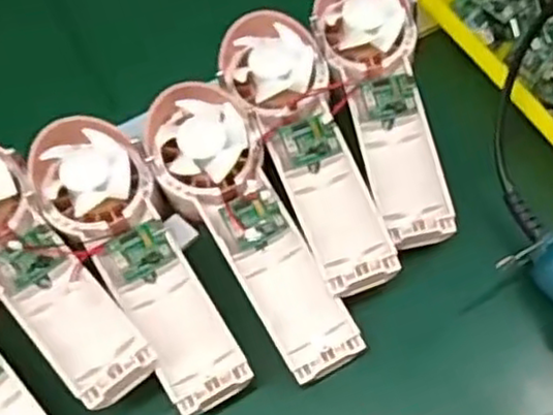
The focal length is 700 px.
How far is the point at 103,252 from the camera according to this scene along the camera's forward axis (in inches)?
15.62

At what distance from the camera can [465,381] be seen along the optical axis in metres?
0.390

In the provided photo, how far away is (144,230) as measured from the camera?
402 millimetres

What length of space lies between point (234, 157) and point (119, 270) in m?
0.088

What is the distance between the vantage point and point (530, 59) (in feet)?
1.442

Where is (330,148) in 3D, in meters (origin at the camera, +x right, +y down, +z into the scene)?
(0.032, -0.033, 0.410)

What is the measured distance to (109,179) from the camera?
401 millimetres

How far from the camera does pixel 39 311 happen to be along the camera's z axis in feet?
1.277

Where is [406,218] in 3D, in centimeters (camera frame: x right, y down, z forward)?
(7.4, 0.6, 39.2)

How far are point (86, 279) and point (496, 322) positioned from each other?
22.7 centimetres

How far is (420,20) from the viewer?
1.502ft

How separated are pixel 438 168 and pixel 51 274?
221 mm

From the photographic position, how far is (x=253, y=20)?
43.6 cm

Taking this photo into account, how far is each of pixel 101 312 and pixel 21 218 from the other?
0.255ft

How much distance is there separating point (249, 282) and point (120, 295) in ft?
0.225

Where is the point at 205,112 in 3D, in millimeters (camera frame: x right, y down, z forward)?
(-37, -51, 409)

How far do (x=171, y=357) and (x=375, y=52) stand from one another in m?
0.220

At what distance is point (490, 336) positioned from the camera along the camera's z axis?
0.388 m
